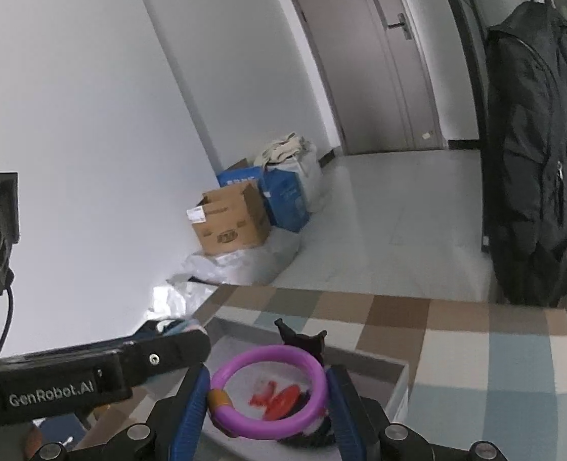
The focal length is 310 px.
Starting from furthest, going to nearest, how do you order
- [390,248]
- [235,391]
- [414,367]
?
[390,248]
[235,391]
[414,367]

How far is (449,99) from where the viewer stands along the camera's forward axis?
195.1 centimetres

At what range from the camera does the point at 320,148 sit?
2.433 metres

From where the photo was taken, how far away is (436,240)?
114.1cm

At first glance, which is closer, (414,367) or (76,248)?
(414,367)

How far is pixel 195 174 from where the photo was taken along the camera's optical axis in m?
1.343

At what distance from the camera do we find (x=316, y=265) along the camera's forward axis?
4.023ft

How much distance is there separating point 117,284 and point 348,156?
2081 mm

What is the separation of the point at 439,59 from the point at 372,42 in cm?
50.6

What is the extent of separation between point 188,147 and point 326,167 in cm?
134.8

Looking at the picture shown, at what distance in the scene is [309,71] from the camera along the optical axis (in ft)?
7.604

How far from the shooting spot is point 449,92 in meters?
1.923

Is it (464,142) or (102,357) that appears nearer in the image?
(102,357)

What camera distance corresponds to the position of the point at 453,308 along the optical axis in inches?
10.80

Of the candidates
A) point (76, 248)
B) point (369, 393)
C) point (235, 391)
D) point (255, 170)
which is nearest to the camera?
point (369, 393)

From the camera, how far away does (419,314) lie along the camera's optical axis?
284 millimetres

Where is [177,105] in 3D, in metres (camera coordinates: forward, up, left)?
(1.263, 0.578, 0.457)

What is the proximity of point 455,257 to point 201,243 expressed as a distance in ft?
3.269

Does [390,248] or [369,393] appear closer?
[369,393]

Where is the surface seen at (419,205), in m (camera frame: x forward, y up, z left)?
(1.450, 0.147, -0.671)

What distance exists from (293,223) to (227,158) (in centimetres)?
47.7

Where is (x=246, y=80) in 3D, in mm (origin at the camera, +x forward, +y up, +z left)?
(1696, 900, 206)

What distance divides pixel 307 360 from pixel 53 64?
127.1 centimetres
